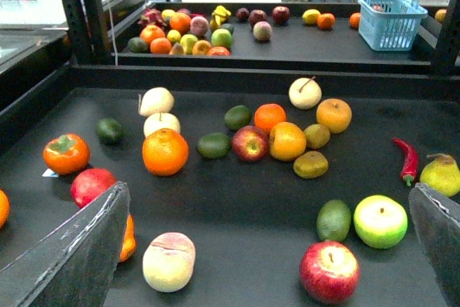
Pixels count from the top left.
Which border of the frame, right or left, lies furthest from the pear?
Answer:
Left.
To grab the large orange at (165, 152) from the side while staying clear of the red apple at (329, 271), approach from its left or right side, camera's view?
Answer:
Left.
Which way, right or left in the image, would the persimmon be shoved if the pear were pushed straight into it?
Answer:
Left.
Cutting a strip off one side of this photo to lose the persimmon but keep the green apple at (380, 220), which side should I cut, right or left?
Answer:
Left.
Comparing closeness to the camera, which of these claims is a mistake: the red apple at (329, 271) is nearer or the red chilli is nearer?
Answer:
The red chilli is nearer.
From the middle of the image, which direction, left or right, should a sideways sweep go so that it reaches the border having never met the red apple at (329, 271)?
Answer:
Left.
